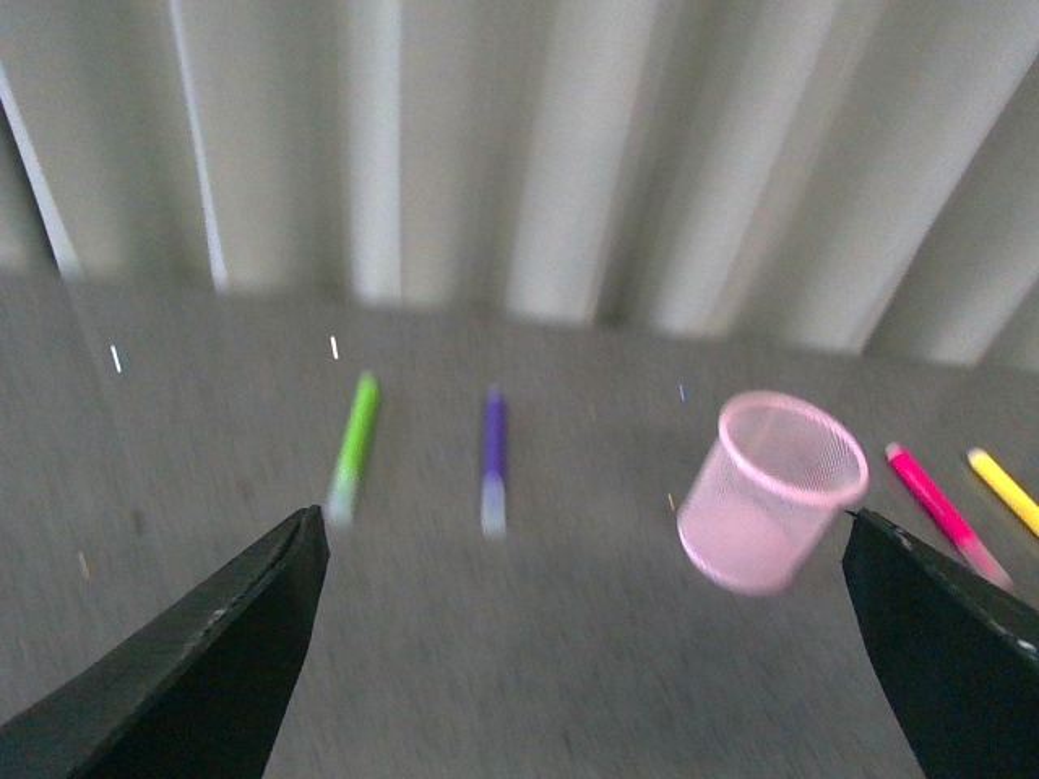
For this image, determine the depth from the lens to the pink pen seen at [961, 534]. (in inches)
Looks like 19.1 in.
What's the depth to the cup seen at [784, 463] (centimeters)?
Somewhere near 43.7 cm.
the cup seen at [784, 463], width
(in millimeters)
It measures about 80 mm.
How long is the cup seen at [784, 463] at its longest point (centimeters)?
I make the cup seen at [784, 463] about 13.1 cm.
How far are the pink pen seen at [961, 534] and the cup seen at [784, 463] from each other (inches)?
About 6.9 in.
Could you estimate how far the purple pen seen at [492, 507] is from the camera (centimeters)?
Somewhere near 44.5 cm.
